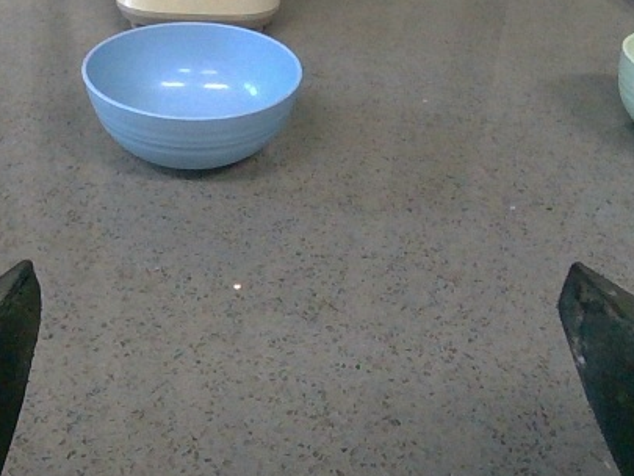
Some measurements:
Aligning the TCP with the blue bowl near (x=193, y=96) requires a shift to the left.
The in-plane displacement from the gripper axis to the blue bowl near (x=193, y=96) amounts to 38 mm left and 115 mm down.
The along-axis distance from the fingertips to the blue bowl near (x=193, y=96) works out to 321 mm.
